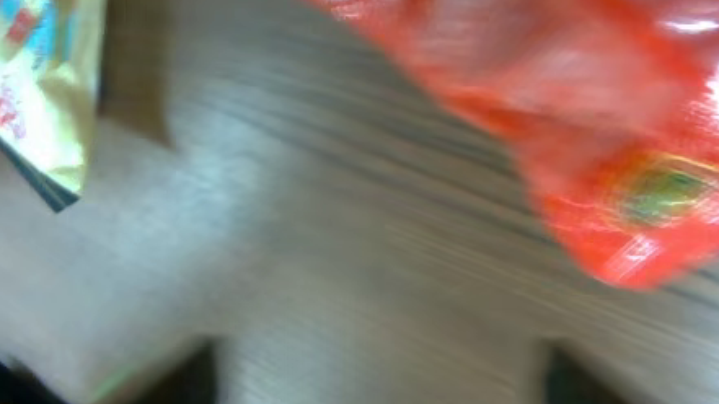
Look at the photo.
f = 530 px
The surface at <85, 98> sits 25.1 centimetres from the camera.
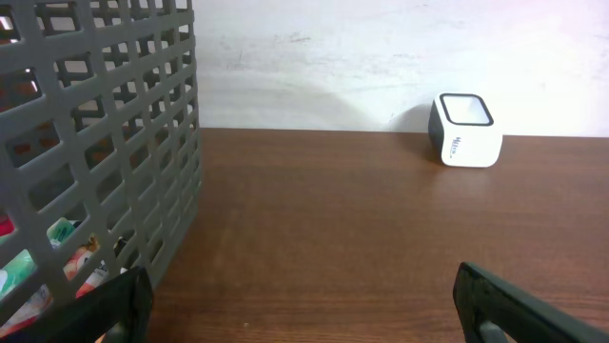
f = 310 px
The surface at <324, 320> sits 27.1 centimetres from the camera.
